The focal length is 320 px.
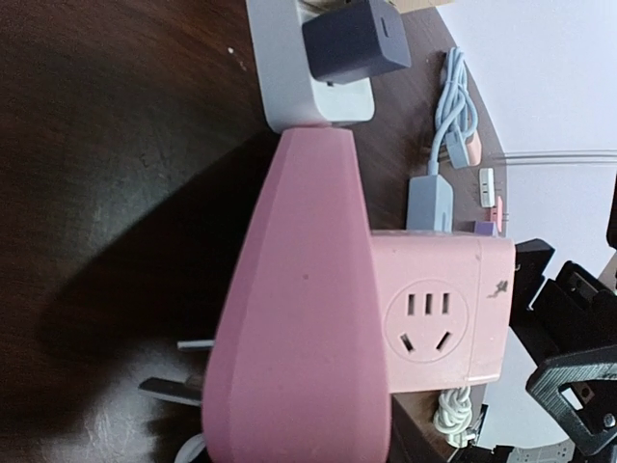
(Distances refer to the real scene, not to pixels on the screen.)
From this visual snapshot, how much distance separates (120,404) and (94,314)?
0.115 ft

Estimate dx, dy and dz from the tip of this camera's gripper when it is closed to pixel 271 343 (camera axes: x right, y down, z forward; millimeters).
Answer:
(-9, -36, -42)

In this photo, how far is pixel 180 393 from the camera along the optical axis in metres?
0.097

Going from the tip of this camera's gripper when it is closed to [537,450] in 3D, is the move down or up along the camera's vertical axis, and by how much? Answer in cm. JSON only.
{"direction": "down", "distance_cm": 33.2}

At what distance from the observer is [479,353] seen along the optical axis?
0.348 ft

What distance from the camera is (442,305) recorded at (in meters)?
0.102

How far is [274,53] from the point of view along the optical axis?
13.0cm

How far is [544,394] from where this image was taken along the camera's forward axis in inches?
3.91

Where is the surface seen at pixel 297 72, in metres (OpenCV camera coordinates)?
(-0.008, -0.073, 0.127)

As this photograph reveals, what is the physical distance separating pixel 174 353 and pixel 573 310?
229 millimetres

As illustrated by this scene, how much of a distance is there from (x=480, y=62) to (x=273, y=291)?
604 mm

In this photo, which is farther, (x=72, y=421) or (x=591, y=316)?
(x=591, y=316)

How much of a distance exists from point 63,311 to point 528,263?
0.250m

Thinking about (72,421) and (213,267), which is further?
(213,267)

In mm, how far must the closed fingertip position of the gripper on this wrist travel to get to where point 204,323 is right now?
58

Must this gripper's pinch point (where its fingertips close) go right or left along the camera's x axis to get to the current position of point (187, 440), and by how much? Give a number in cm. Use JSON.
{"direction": "left", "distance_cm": 3.8}

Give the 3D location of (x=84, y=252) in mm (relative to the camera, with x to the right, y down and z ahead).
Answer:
(-75, 4, 86)

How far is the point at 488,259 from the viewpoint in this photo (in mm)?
104

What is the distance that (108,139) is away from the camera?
3.55 inches

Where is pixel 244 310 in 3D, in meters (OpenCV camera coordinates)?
(-0.013, 0.013, 0.057)

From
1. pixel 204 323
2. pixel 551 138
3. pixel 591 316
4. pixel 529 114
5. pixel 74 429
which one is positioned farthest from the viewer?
pixel 551 138

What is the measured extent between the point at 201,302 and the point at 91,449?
7.5 cm

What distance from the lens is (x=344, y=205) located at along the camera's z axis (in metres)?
0.085

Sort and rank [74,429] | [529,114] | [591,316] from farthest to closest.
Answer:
[529,114]
[591,316]
[74,429]

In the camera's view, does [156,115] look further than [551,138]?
No

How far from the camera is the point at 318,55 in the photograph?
0.120 metres
